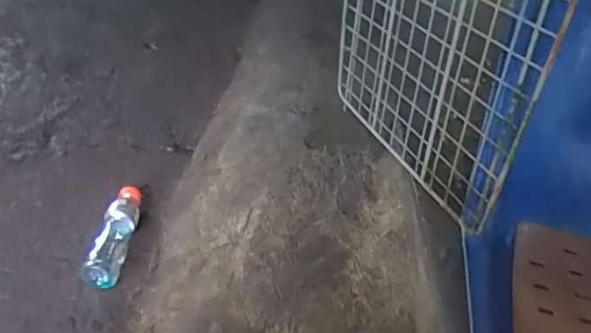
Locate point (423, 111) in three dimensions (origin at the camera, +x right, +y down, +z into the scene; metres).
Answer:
(0.172, -0.073, 0.717)

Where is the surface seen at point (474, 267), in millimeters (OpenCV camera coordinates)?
(216, 122, 646)

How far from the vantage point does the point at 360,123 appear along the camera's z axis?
904mm

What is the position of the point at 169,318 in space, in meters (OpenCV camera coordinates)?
(-0.194, 0.235, 0.831)

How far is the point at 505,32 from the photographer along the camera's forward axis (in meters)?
0.549

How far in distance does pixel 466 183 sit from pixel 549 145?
108 mm

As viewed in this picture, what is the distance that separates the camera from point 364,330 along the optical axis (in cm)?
74.1

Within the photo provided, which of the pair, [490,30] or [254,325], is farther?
[254,325]

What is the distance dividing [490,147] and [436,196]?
0.134 meters

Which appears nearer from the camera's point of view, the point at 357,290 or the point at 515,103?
the point at 515,103

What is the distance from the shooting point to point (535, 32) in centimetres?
50.8

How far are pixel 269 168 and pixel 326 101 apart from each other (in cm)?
17.9

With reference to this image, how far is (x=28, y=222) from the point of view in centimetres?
94.9

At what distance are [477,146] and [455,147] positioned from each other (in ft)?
0.126

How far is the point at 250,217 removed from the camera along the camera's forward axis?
88.4 centimetres

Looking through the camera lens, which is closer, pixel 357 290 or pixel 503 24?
pixel 503 24

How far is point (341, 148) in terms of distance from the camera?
3.007ft

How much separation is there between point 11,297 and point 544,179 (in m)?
0.814

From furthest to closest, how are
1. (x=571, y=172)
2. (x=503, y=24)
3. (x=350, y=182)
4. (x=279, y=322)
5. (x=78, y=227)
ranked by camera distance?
(x=78, y=227) > (x=350, y=182) > (x=279, y=322) > (x=571, y=172) > (x=503, y=24)

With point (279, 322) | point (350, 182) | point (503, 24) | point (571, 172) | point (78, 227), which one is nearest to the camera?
point (503, 24)

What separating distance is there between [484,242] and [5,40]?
1.097 meters

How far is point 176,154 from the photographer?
3.627ft

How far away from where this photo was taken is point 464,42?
598 millimetres
